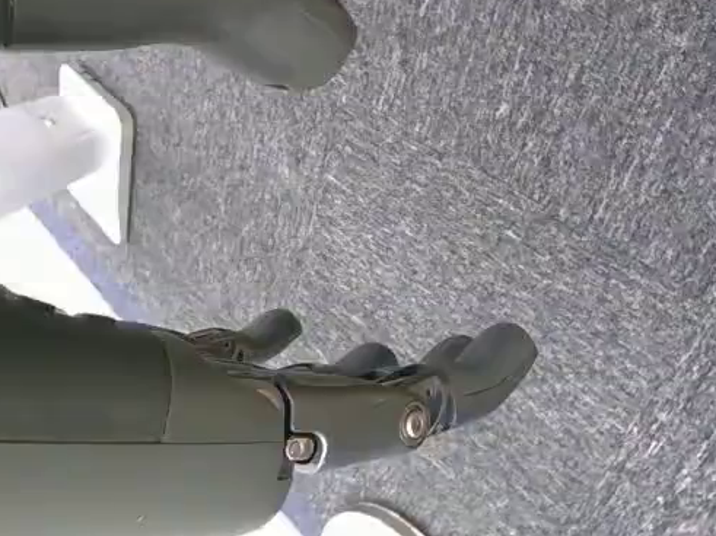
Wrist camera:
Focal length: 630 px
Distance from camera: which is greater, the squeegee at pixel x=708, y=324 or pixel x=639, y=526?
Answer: No squeegee in view, so I can't say.
Locate the grey carpet floor with one point.
Answer: x=689, y=178
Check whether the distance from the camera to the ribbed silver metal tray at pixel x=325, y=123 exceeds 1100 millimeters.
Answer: I'd need a view that shows the ribbed silver metal tray, and this one doesn't.
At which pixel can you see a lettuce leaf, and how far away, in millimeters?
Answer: I don't see any lettuce leaf in this image.
